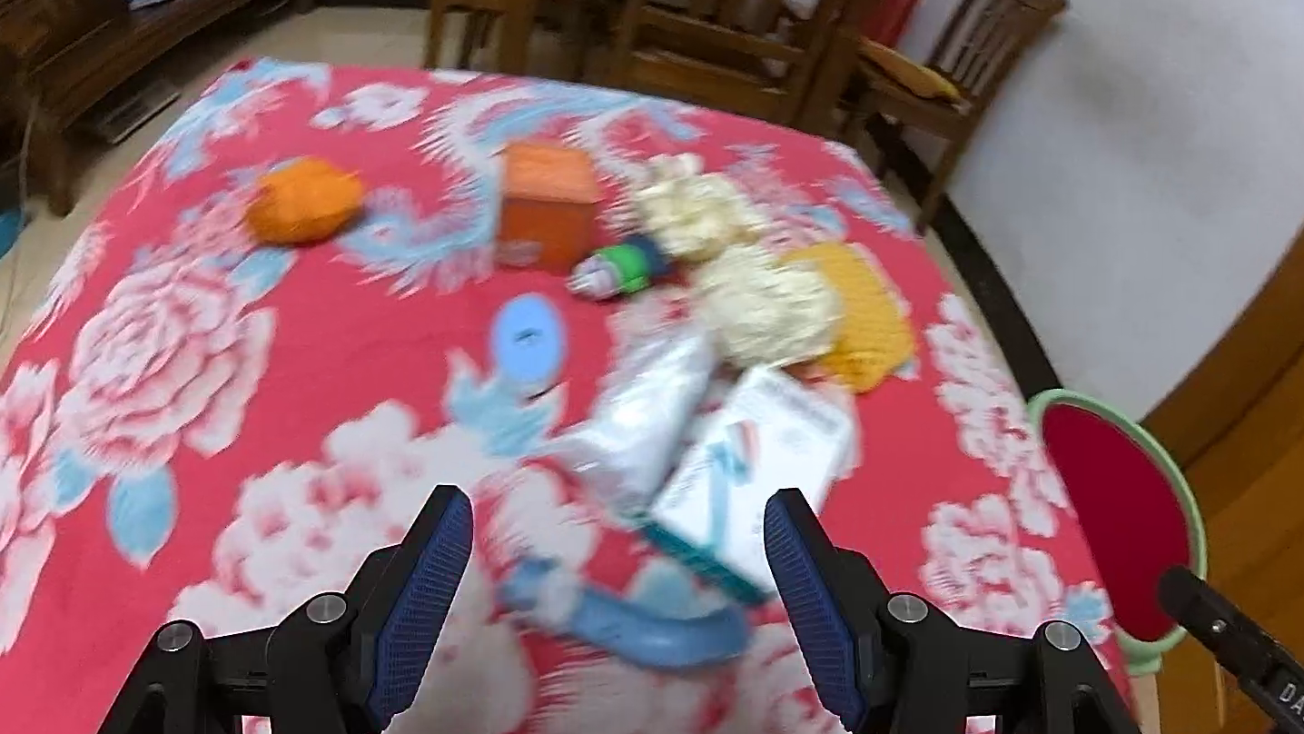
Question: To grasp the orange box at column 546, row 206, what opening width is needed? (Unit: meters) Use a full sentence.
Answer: The width across the orange box at column 546, row 206 works out to 0.043 meters.

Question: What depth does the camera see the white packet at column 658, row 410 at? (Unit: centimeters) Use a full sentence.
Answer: The range from the camera to the white packet at column 658, row 410 is 19.3 centimeters.

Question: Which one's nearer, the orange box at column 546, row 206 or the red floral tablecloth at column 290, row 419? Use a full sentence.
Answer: Of the two, the orange box at column 546, row 206 and the red floral tablecloth at column 290, row 419, the one nearest the camera is the red floral tablecloth.

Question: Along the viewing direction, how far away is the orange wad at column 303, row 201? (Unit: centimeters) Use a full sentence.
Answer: The distance between the lens and the orange wad at column 303, row 201 is 22.9 centimeters.

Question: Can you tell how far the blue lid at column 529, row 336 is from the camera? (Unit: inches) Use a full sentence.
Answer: Relative to the camera, the blue lid at column 529, row 336 sits at a depth of 9.2 inches.

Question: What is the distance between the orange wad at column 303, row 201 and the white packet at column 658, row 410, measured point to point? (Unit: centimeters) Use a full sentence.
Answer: The straight-line distance between the orange wad at column 303, row 201 and the white packet at column 658, row 410 is 19.2 centimeters.

